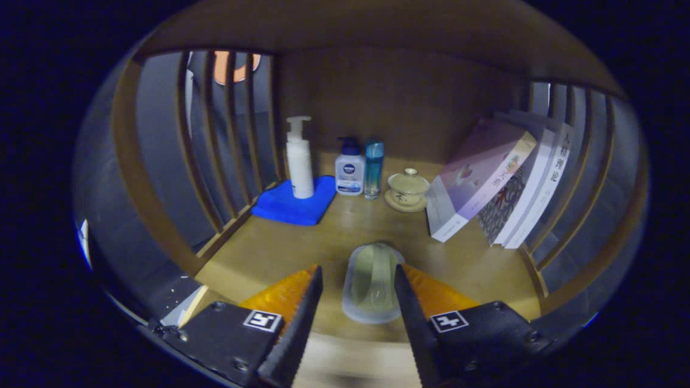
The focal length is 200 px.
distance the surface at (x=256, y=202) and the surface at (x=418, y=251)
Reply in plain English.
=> ~312 mm
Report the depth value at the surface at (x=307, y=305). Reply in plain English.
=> Its depth is about 89 mm.
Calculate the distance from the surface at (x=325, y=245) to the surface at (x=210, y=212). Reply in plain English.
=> Estimated: 192 mm.
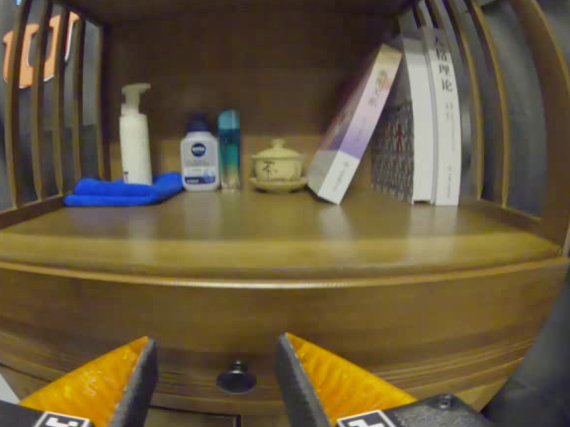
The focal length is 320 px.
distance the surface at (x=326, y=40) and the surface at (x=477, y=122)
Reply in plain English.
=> ~307 mm
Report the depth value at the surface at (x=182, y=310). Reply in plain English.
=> Its depth is about 173 mm.
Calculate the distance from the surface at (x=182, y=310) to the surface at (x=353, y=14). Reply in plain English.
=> Estimated: 587 mm.
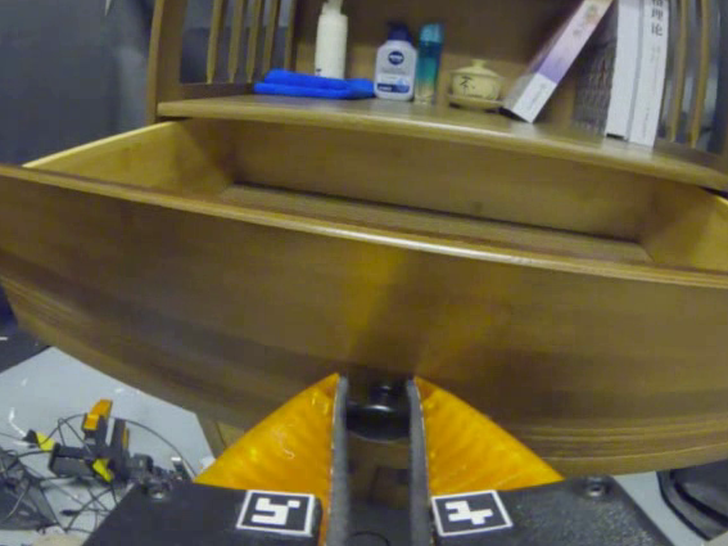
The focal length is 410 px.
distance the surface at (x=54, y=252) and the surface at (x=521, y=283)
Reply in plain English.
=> ~207 mm
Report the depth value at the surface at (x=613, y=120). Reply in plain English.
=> Its depth is about 401 mm.
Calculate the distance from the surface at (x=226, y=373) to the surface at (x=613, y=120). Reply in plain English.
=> Estimated: 500 mm.
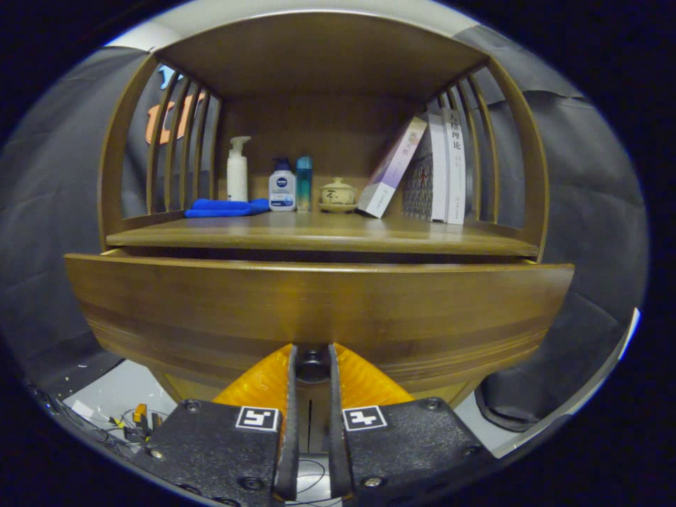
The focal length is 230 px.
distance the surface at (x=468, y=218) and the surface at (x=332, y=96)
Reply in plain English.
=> ~460 mm
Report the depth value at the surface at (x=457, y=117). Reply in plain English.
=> Its depth is about 314 mm.
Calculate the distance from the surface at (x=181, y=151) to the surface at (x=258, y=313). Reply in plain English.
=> Estimated: 425 mm.
